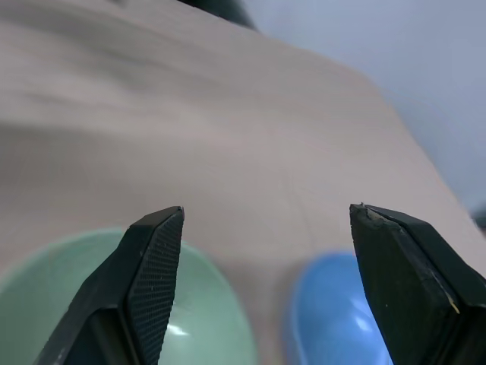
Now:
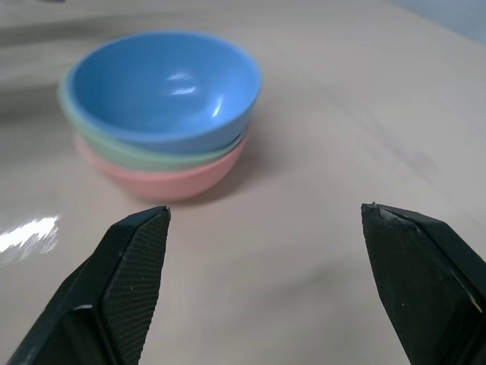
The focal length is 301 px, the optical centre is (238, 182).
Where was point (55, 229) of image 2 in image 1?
out of view
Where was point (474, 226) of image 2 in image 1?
out of view
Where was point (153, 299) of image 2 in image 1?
on the gripper
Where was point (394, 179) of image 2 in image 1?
out of view
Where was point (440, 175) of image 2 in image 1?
out of view
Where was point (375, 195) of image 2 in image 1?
out of view
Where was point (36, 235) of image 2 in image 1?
out of view
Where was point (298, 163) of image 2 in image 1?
out of view
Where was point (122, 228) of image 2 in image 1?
on the gripper
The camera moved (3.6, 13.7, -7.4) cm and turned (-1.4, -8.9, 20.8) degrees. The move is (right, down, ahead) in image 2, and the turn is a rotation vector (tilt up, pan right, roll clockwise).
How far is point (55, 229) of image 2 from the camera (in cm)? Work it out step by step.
In image 1: out of view, so can't triangulate
Estimated depth ≈ 22.2 cm
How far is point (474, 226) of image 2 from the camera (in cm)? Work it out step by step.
In image 1: out of view, so can't triangulate
Estimated depth ≈ 25.6 cm
